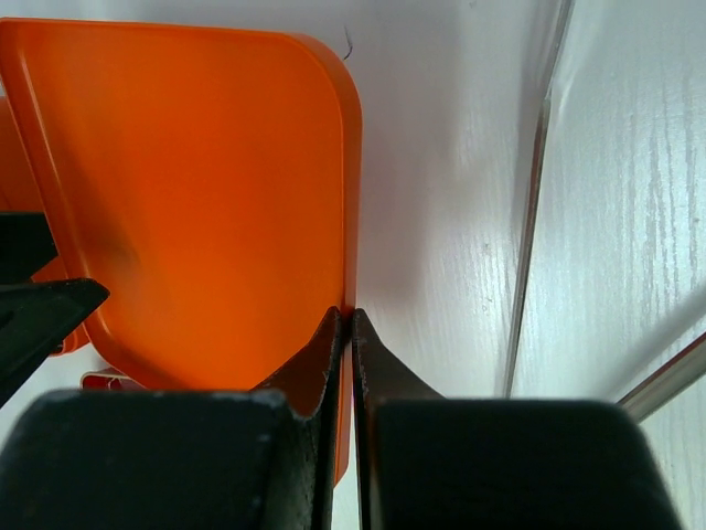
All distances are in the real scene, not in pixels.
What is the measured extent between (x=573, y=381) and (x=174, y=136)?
221mm

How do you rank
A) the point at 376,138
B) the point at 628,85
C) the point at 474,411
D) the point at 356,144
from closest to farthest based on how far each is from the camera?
the point at 474,411, the point at 356,144, the point at 628,85, the point at 376,138

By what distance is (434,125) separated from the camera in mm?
206

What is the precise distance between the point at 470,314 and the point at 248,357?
0.384 feet

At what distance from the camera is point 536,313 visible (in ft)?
0.71

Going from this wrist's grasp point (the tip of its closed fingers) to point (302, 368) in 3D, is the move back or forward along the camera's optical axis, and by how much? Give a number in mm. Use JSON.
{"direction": "back", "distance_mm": 59}

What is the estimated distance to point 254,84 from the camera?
0.14m

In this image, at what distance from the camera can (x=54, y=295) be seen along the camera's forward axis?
18.5cm

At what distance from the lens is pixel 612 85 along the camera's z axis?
0.17 metres

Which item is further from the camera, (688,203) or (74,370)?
(74,370)

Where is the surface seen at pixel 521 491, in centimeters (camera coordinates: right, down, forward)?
(1.2, 1.6, 3.0)

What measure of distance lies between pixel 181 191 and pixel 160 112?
3.1cm

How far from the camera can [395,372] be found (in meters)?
0.09

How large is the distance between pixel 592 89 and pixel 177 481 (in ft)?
0.66

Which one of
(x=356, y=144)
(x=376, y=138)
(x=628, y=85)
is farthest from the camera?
(x=376, y=138)

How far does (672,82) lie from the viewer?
0.17 metres

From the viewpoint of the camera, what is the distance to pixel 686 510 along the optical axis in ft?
0.73

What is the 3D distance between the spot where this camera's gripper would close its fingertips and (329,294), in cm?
1.8

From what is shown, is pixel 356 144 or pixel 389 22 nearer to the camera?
pixel 356 144

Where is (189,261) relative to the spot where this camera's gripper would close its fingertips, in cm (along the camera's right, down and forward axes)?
(-7.1, -1.9, 4.4)

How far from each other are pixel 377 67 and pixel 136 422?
0.20 m

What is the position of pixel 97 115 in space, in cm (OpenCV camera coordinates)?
(-10.8, -6.2, 17.9)

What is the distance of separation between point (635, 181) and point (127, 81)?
20.9 centimetres

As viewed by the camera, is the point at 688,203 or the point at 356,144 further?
the point at 688,203

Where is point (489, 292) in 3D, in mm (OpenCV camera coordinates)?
(70, 14, 224)

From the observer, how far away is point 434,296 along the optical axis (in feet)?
0.78

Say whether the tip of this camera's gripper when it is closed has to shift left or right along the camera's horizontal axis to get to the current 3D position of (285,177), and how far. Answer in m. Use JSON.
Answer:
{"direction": "left", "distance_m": 0.022}
